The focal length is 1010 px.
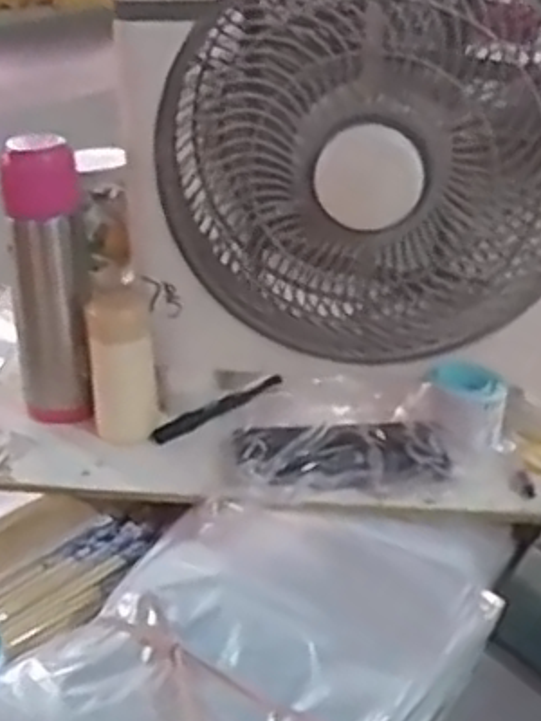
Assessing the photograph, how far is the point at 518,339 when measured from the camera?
0.821 metres

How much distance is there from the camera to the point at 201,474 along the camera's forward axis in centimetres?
82.9

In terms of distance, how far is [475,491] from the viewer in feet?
2.508

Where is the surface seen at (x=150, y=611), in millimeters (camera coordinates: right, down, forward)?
(-82, 171, 681)

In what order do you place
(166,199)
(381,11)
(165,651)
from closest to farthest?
(165,651), (381,11), (166,199)

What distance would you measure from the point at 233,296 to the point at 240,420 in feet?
0.346

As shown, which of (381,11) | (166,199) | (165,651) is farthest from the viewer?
(166,199)

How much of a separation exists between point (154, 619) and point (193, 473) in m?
0.172

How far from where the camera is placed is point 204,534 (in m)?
0.739

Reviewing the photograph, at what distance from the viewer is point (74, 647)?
2.180 ft

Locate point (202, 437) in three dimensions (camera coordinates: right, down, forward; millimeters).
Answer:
(-57, 64, 841)

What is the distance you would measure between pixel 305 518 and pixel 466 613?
136mm

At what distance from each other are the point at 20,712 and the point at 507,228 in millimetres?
506

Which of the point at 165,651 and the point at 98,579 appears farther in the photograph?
the point at 98,579

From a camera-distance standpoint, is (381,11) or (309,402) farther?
(309,402)

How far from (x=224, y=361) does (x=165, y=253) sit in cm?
11.1

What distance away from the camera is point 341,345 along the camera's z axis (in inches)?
34.41

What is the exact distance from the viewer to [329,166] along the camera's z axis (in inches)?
29.50

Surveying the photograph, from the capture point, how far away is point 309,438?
75.6 centimetres

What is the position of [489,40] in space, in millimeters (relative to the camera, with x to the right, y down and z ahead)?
(155, -228, 726)

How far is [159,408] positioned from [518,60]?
1.310 ft

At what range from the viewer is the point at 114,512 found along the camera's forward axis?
806 mm

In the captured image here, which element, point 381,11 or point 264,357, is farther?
point 264,357
